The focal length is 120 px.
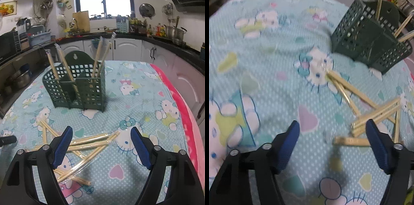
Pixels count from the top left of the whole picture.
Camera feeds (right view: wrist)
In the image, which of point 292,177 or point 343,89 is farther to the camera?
point 343,89

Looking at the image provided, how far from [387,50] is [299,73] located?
0.675ft

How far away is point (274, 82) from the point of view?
6.23 inches

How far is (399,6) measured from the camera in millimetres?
874

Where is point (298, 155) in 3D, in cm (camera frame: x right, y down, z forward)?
(-1.6, 6.2, 13.2)

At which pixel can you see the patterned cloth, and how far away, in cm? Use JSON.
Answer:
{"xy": [252, 66], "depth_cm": 15.3}

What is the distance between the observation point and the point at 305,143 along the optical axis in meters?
0.14

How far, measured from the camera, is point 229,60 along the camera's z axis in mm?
142

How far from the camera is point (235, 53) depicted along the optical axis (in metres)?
0.15

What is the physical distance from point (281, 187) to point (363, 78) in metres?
0.24

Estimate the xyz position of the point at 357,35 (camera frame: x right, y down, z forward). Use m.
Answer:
(0.085, -0.130, 0.195)

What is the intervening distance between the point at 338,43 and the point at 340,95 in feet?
0.36

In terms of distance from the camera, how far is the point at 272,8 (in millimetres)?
229

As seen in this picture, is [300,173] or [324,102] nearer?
[300,173]

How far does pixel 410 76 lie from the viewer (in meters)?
0.39

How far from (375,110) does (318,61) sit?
14.1 centimetres

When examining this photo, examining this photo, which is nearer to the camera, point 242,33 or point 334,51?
point 242,33

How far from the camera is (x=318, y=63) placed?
0.20 metres
